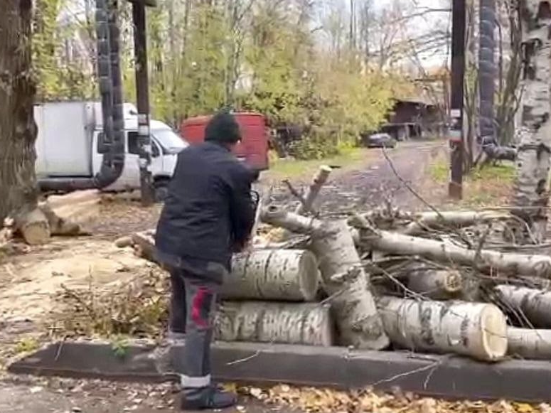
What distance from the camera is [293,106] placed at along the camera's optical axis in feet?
151

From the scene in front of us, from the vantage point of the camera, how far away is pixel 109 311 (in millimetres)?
7048

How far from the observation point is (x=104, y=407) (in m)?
5.91

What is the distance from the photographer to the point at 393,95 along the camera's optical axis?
184ft

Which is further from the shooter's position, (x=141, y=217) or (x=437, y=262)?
(x=141, y=217)

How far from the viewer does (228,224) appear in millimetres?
5617

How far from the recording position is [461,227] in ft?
23.3

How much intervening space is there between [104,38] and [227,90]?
71.3ft

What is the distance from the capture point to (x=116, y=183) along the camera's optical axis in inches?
874

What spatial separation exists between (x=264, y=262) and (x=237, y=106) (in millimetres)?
37189

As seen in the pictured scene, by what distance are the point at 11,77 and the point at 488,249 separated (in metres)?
8.22

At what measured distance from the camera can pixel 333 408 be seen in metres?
5.63

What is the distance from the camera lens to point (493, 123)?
21559 mm

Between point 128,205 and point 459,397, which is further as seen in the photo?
point 128,205

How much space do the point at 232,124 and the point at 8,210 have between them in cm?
803

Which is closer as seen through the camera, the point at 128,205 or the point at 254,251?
the point at 254,251

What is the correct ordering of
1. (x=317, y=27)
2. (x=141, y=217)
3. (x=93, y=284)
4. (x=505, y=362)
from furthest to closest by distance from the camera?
1. (x=317, y=27)
2. (x=141, y=217)
3. (x=93, y=284)
4. (x=505, y=362)

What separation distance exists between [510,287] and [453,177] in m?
12.0

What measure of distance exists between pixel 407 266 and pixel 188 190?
1713 mm

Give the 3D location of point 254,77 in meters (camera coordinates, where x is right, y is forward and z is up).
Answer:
(-0.99, 43.78, 6.24)

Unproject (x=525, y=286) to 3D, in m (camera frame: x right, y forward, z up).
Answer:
(1.73, 6.21, -0.55)

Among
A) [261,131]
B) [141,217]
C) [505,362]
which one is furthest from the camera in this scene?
[261,131]

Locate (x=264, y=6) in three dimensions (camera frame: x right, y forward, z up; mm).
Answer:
(-531, 42603, 9375)
